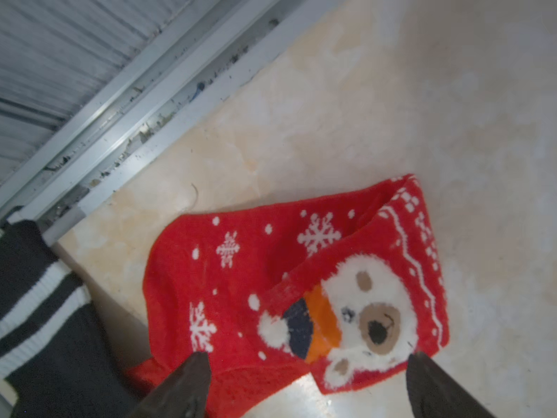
Measured against the claw, the black sock located at column 27, row 312 lies left.
Along where the gripper points, the separation between its tips and the black sock located at column 27, row 312 is 4 centimeters.
The red sock located at column 283, row 293 lies at roughly 10 centimeters from the camera.
